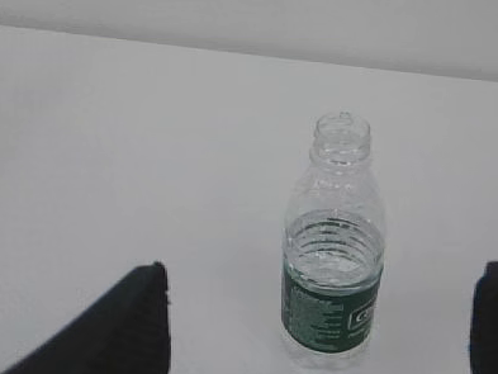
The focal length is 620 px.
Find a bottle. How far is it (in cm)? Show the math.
Pixel: (335, 261)
Endpoints: (286, 232), (384, 235)
Span in pixels = √((384 − 286)² + (235 − 232)²) = 98 px
True span ≈ 5.8 cm
Depth = focal length × true span / span in pixels = 620 × 5.8 / 98 = 36.7 cm
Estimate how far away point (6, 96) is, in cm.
62.6
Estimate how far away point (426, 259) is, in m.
0.50
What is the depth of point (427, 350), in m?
0.43
